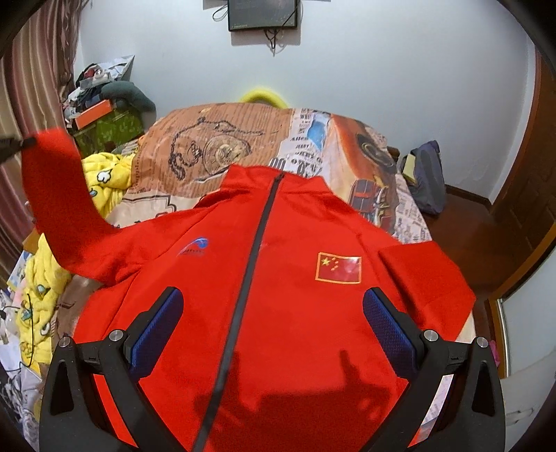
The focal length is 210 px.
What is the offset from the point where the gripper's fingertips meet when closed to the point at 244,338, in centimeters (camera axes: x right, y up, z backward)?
(-2.9, -7.9, -7.6)

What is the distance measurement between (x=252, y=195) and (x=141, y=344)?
31.8 centimetres

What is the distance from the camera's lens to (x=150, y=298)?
9.43 inches

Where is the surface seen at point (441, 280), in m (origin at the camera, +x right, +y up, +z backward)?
(0.255, -0.077, -0.240)

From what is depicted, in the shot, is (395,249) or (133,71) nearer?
(395,249)

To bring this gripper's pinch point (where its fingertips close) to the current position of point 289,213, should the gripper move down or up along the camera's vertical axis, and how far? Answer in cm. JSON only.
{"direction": "up", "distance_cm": 6.0}

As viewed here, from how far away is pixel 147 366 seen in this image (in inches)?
2.43

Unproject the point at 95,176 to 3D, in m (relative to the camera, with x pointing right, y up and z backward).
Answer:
(-0.455, 0.136, -0.400)

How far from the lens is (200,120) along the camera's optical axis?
541 mm

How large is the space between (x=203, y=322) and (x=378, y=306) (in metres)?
0.193

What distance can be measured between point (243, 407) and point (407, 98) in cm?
154.6

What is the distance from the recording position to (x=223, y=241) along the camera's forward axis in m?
0.296

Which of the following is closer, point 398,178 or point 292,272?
point 292,272

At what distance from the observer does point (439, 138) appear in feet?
3.466

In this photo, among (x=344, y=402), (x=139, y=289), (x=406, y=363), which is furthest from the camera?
(x=139, y=289)

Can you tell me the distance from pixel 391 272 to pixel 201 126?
0.574 m

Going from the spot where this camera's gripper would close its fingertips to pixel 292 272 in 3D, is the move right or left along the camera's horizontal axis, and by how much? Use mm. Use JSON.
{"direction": "right", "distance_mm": 25}

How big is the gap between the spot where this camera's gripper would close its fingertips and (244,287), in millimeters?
127

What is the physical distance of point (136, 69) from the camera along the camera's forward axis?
102.3 cm

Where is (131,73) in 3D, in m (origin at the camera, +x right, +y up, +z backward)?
(-1.083, 1.201, -1.048)

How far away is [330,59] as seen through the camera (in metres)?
0.914

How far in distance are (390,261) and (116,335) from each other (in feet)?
1.008

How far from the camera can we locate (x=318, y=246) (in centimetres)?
28.3

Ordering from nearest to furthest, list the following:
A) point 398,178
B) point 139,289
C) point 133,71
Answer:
point 139,289
point 398,178
point 133,71

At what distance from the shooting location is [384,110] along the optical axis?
1066 millimetres

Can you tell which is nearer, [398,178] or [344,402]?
[344,402]

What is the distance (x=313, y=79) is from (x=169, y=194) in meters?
1.091
